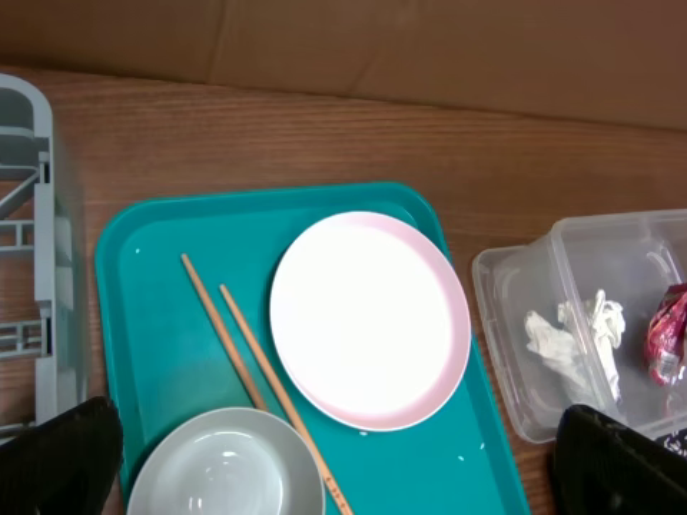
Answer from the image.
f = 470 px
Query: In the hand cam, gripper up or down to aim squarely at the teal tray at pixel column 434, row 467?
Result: down
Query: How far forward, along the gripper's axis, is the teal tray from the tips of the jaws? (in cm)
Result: 20.2 cm
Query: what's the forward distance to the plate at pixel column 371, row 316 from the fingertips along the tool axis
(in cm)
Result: 27.3 cm
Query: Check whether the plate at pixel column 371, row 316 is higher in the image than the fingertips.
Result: yes
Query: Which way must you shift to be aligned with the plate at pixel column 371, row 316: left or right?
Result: right
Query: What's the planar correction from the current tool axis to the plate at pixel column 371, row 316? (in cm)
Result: right: 2.6 cm; down: 15.3 cm
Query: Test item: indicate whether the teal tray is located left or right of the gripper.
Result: right
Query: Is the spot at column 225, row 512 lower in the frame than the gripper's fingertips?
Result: yes
